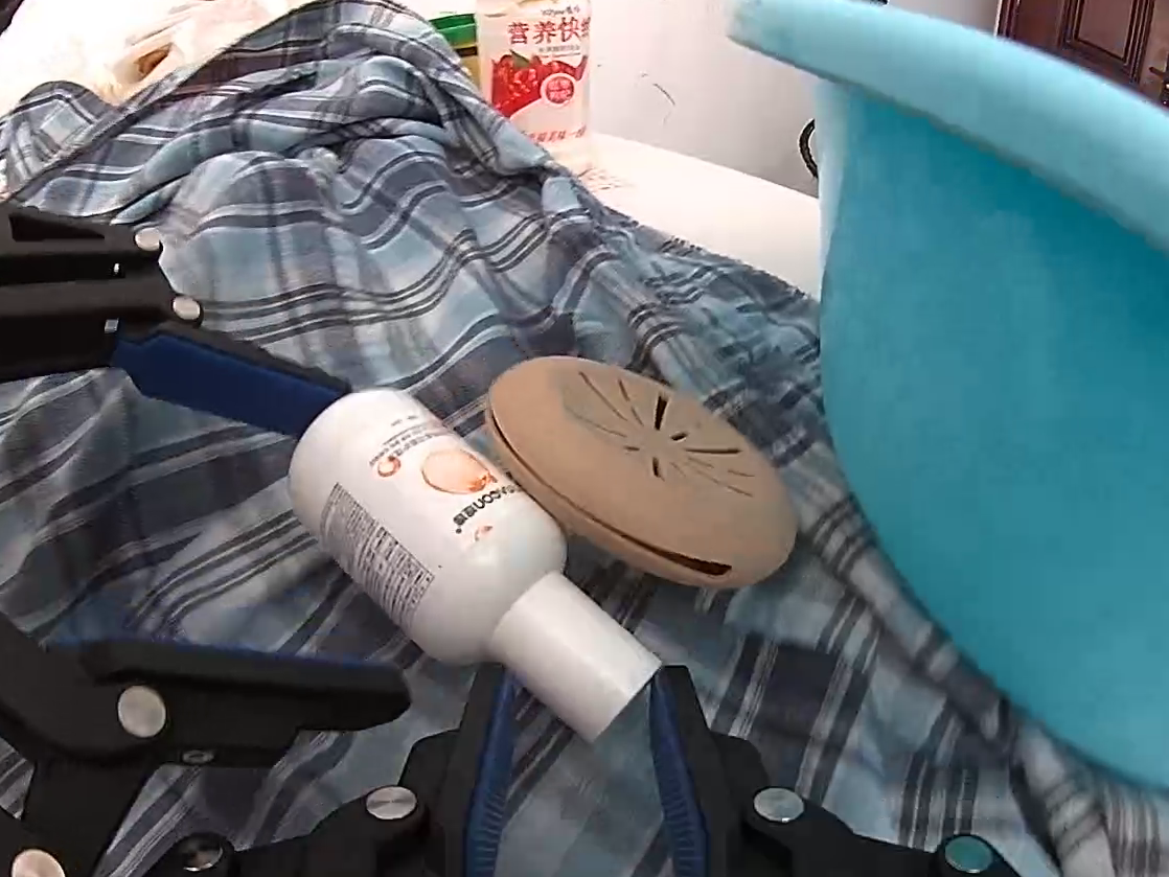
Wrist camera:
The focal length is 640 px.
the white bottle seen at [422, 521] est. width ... 4 centimetres
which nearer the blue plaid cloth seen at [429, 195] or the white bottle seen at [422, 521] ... the white bottle
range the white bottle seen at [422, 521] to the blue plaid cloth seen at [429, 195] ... 18 centimetres
